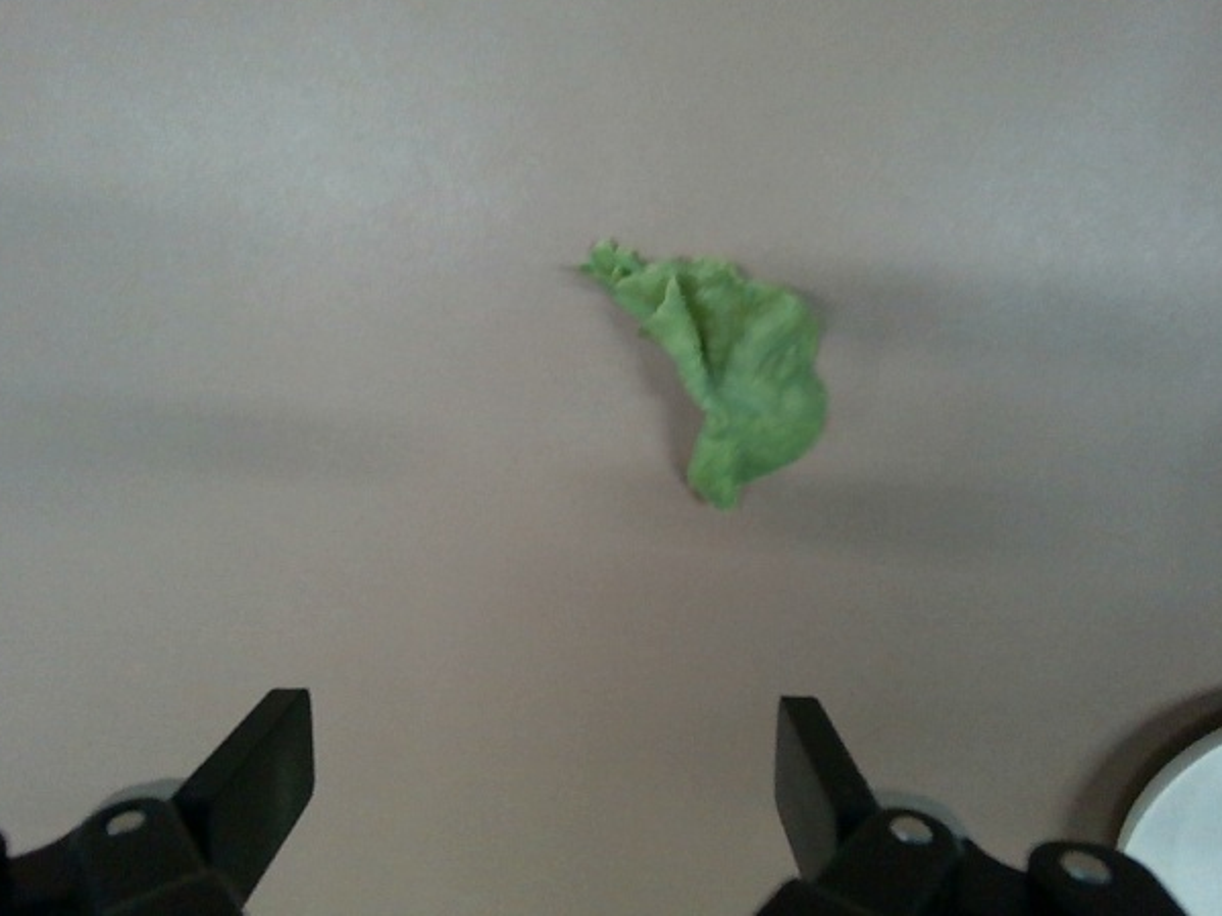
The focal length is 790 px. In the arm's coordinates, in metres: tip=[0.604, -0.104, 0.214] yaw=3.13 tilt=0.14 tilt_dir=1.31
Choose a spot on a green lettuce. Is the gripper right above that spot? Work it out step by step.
Green lettuce: pixel (741, 335)
Where the gripper would land: (589, 465)
Offset right in the picture: about 0.065 m
Offset up in the picture: about 0.065 m
Picture right, in the arm's axes = (cos(yaw), sin(yaw)) = (cos(3.13), sin(3.13)) = (-1.000, 0.012)
Picture up, in the arm's axes = (-sin(yaw), cos(yaw)) = (-0.012, -1.000)
Move = offset right * picture right + offset up * picture up = 0.065 * (-1.000, 0.012) + 0.065 * (-0.012, -1.000) = (-0.066, -0.064) m
Goal = tip + move = (0.604, -0.104) + (-0.066, -0.064) = (0.538, -0.168) m
Distance to move = sqrt((-0.066)^2 + (-0.064)^2) = 0.092 m
Lined up (within 0.02 m)? 0.092 >= 0.02, so no
